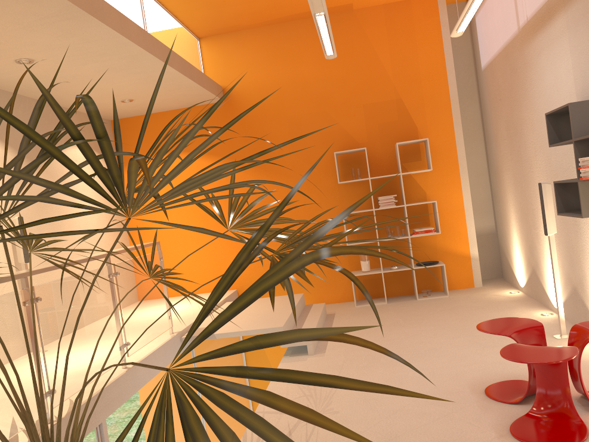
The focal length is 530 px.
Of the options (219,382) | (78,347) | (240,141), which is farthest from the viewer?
(240,141)

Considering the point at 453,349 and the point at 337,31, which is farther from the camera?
the point at 337,31

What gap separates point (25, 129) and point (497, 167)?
6380 millimetres

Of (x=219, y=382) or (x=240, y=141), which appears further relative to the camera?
(x=240, y=141)

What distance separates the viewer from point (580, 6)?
375 centimetres

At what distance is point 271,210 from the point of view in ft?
9.79

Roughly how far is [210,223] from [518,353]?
515 cm

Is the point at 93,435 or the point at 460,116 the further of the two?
the point at 460,116

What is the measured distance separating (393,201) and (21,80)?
5.65 metres

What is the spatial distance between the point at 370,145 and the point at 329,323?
2.45m

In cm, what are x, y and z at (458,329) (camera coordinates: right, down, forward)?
(159, 105, 511)

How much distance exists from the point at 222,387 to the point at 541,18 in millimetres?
4642

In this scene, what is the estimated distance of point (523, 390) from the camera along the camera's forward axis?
11.3 ft

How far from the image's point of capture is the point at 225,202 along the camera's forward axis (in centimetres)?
734

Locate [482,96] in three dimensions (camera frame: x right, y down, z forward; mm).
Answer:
(2488, -1651, 6982)

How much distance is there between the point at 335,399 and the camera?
377 cm

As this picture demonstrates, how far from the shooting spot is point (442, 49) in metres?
6.84

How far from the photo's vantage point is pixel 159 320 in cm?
479

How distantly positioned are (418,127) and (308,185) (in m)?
1.63

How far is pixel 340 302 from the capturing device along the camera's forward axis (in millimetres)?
7198

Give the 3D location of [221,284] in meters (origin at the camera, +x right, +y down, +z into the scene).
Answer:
(-0.16, 0.14, 1.18)

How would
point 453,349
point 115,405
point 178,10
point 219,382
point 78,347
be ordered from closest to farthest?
point 219,382
point 78,347
point 115,405
point 453,349
point 178,10

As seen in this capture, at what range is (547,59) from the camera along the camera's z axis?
178 inches
